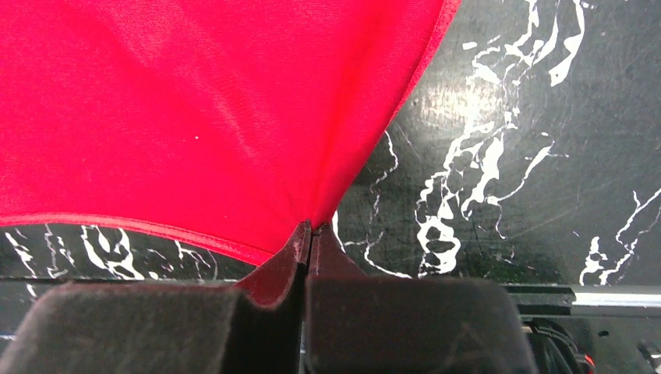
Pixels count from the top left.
Q: distance camera the point at (371, 174)
In inches, please. Number only.
A: 7.7
Q: How far back from the lens is the point at (260, 206)? In inches, please. Number only.
A: 8.2
Q: Distance of the point at (542, 149) from the lens? In inches, please. Number only.
A: 6.9
Q: how far away is the point at (146, 35) from the camera in this shot
In inches, please. Number only.
A: 6.9
